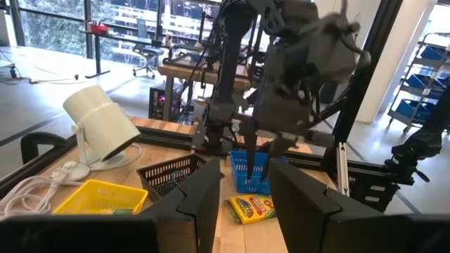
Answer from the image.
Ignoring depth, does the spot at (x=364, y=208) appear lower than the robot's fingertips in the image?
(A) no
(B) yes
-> B
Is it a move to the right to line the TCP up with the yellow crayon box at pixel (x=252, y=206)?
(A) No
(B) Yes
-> B
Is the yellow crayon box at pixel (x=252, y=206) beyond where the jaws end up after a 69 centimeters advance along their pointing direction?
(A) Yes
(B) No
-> B
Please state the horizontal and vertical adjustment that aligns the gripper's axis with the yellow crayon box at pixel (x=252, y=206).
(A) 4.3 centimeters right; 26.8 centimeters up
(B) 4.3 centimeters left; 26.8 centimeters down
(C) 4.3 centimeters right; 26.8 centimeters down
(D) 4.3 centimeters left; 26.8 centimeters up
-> C
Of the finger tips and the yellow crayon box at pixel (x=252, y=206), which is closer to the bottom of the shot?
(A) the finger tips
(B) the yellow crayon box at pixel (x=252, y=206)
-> B
